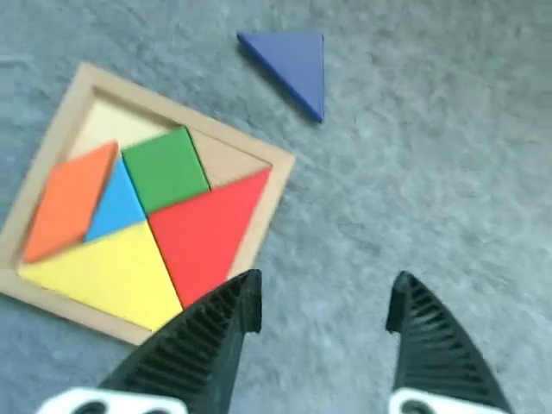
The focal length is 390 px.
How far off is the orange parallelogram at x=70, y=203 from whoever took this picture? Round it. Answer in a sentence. It's 19 centimeters away.
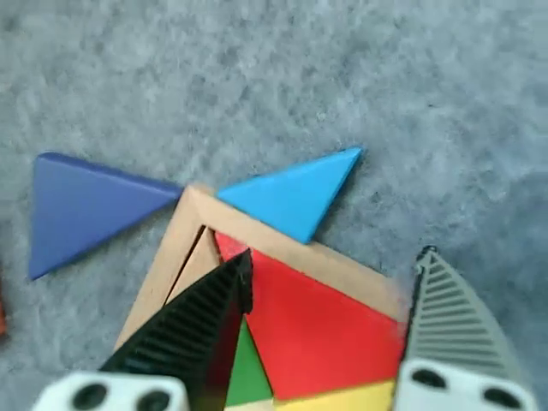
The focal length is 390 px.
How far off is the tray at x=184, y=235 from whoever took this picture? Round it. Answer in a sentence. It's 13 centimeters away.
